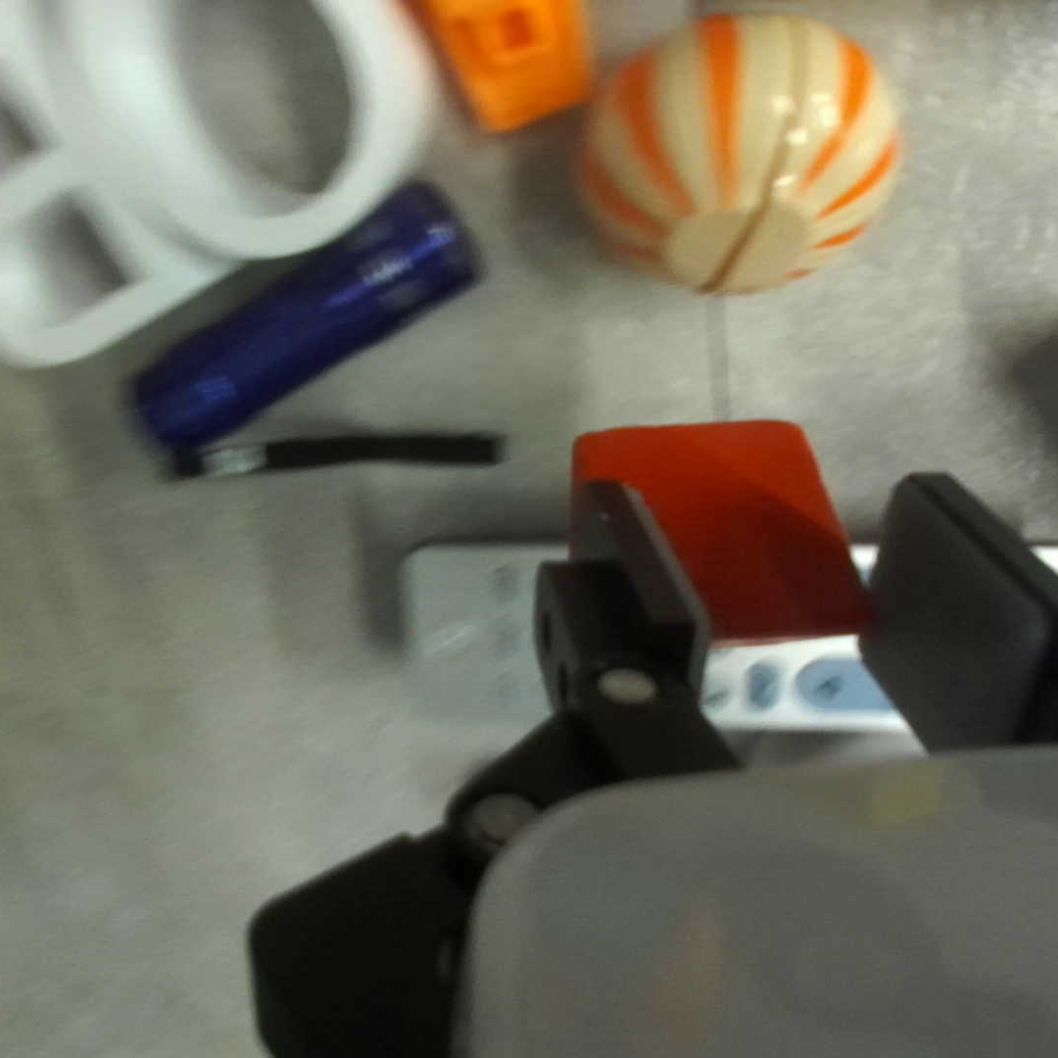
Prompt: need distance the red block near (715, 513) to the grey-and-white remote near (480, 629)
Give it in centimeters.
Response: Measured point to point, the red block and the grey-and-white remote are 7.9 cm apart.

Prompt: I'm curious how wide the blue cylinder is. Give it in centimeters.
Response: Measured across, the blue cylinder comes to 2.1 cm.

Prompt: Could you estimate how far the blue cylinder is from the camera, in centimeters?
Response: The blue cylinder appears at a camera distance of 21.5 cm.

Prompt: How much does the blue cylinder measure along its longest side, in centimeters?
Response: The actual length of the blue cylinder is close to 8.2 cm.

Prompt: What's the camera depth reading for the red block, in centimeters?
Response: Looking through the camera, the red block is about 16.6 cm away.

